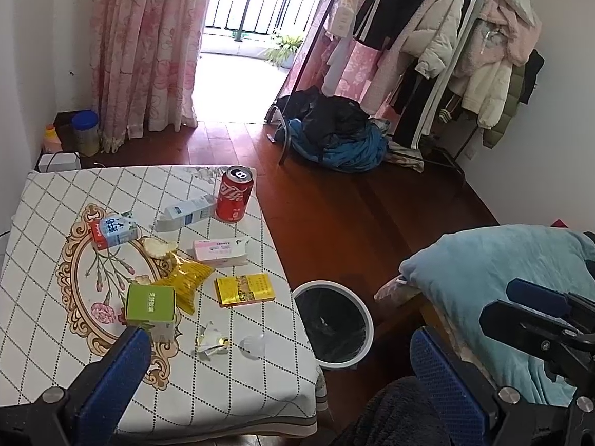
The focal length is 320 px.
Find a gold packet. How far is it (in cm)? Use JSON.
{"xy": [246, 291], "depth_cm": 55.2}
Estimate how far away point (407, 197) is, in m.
1.751
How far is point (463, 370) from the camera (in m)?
0.079
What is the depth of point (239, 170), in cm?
60.3
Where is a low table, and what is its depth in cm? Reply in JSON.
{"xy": [36, 349], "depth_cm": 36.6}
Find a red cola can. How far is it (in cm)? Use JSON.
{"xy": [233, 195], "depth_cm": 59.6}
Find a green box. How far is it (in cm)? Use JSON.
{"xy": [150, 303], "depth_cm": 40.5}
